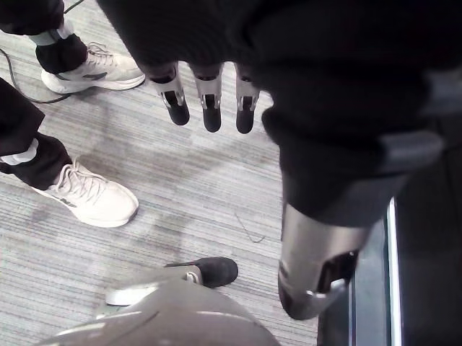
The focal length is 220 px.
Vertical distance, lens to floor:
57.9 cm
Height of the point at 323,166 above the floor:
52.8 cm
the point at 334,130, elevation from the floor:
53.7 cm
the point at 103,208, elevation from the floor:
4.9 cm
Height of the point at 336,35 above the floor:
55.2 cm
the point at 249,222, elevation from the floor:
0.0 cm
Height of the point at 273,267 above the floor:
0.0 cm
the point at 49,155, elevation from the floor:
12.5 cm
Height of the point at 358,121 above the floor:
54.1 cm
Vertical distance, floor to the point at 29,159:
14.3 cm
